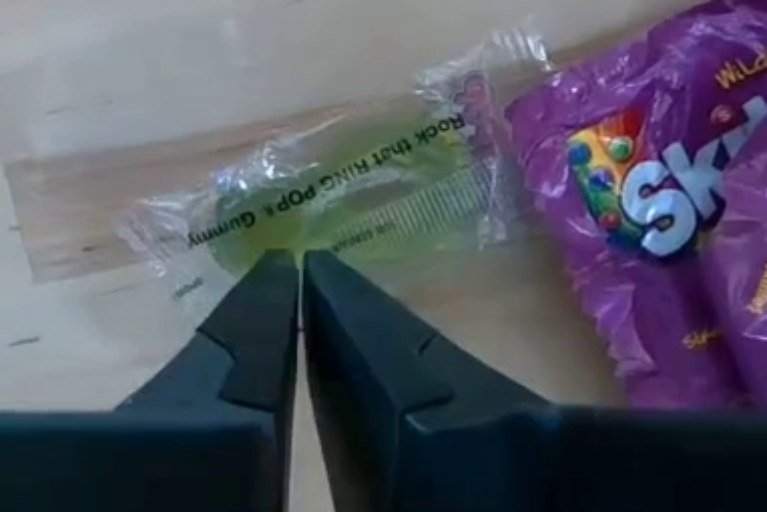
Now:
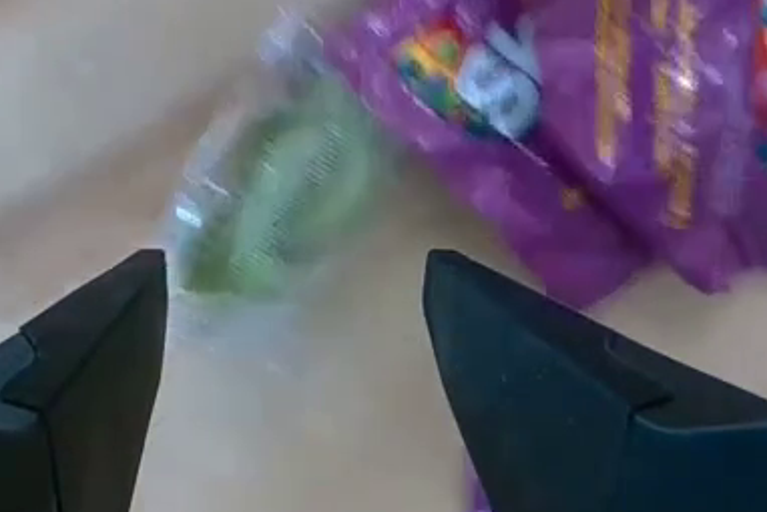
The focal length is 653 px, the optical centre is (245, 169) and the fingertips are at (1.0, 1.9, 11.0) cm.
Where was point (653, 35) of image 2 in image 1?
out of view
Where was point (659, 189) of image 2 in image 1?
out of view
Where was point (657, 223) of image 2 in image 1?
out of view
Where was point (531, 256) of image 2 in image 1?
[629, 380]
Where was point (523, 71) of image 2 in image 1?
[687, 193]
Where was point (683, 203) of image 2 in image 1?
out of view
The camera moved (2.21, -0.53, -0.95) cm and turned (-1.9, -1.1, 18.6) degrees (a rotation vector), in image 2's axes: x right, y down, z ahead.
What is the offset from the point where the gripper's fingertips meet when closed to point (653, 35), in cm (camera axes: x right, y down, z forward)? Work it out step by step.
Same point in image 1: out of view, so can't triangulate
Depth ≈ 10.1 cm
Right of the camera = (x - centre x) × depth / focal length = (653 - 245) × 10.1 / 653 = 6.3 cm
Down from the camera = (y - centre y) × depth / focal length = (35 - 169) × 10.1 / 653 = -2.1 cm
From the fingertips = (right, down, depth) - fingertips = (6.3, -2.1, 10.1) - (1.0, 1.9, 11.0) = (5.3, -4.0, -0.9) cm
Is that point where the fingertips would close? no
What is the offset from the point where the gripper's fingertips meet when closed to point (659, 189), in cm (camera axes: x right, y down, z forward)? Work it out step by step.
Same point in image 1: out of view, so can't triangulate
Depth ≈ 10.7 cm
Right of the camera = (x - centre x) × depth / focal length = (659 - 245) × 10.7 / 653 = 6.8 cm
Down from the camera = (y - centre y) × depth / focal length = (189 - 169) × 10.7 / 653 = 0.3 cm
From the fingertips = (right, down, depth) - fingertips = (6.8, 0.3, 10.7) - (1.0, 1.9, 11.0) = (5.8, -1.6, -0.3) cm
Is that point where the fingertips would close? no
